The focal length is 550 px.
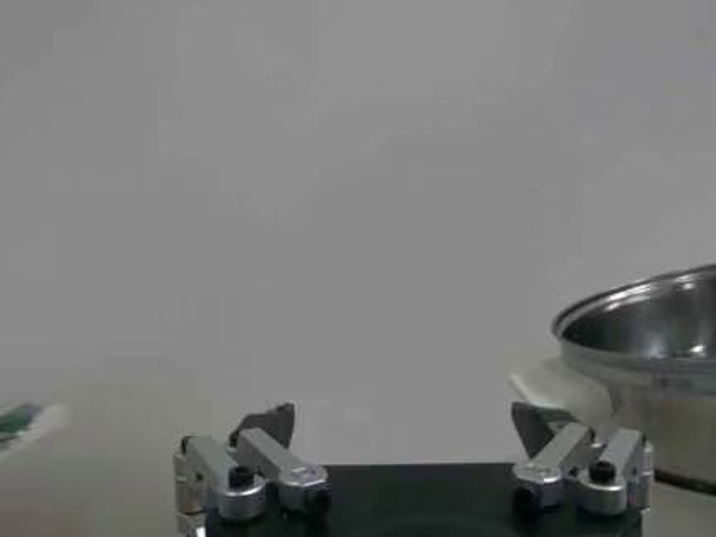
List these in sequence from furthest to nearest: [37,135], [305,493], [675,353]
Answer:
[37,135] → [675,353] → [305,493]

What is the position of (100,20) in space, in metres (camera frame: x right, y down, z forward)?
(-0.282, -0.271, 0.611)

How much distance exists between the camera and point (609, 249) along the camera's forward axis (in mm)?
649

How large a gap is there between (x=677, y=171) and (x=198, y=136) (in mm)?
563

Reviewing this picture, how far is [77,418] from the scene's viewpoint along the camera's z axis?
65.1 cm

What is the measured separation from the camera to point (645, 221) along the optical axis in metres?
0.645

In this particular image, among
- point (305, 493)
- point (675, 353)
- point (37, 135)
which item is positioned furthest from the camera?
point (37, 135)

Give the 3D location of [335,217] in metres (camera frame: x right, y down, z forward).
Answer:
(-0.025, -0.058, 0.639)

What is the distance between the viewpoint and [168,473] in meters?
0.664

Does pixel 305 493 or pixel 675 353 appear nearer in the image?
pixel 305 493

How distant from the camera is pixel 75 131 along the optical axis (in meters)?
0.619

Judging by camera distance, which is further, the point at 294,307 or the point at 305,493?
the point at 294,307

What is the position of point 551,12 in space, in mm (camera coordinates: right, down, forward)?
(223, -294, 625)

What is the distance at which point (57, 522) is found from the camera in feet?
2.178

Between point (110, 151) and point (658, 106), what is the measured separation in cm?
63.7

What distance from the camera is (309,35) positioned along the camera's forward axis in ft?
2.034

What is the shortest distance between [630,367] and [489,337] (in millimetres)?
363

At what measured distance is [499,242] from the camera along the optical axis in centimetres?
64.8

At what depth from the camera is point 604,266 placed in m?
0.651

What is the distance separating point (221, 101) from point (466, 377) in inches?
17.03

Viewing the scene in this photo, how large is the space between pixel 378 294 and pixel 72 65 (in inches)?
16.77

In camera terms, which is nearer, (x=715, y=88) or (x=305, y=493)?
(x=305, y=493)

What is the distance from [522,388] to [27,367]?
1.877ft
